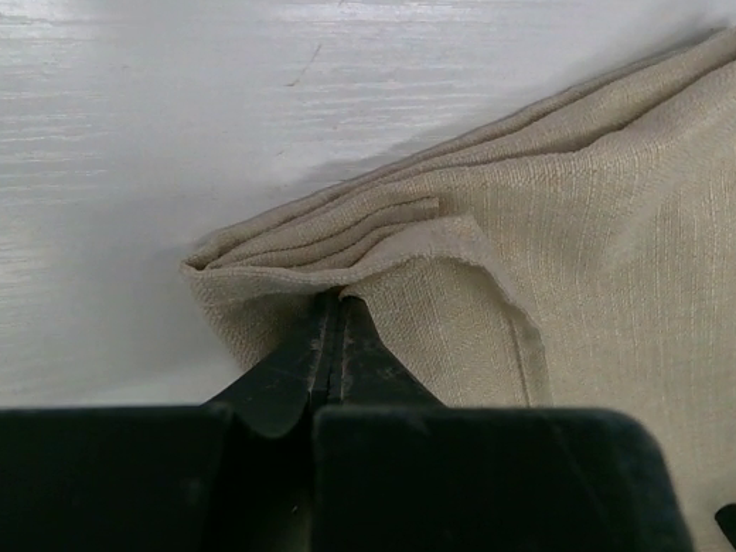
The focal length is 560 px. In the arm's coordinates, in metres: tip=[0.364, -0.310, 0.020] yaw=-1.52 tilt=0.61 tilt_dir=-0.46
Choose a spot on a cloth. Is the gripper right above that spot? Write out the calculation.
Cloth: pixel (576, 252)
Where the gripper would land: (333, 296)
Error right in the image: about 0.072 m
Error up in the image: about 0.008 m
Image right, in the arm's axes = (cos(yaw), sin(yaw)) = (cos(-1.52), sin(-1.52)) = (0.051, -0.999)
Image up, in the arm's axes = (-sin(yaw), cos(yaw)) = (0.999, 0.051)
Move = error right * image right + error up * image up = 0.072 * (0.051, -0.999) + 0.008 * (0.999, 0.051) = (0.012, -0.072) m
Goal = tip + move = (0.364, -0.310) + (0.012, -0.072) = (0.376, -0.382) m
Length of the move = sqrt(0.012^2 + (-0.072)^2) = 0.073 m
Lined up (within 0.02 m)? 0.073 >= 0.02, so no
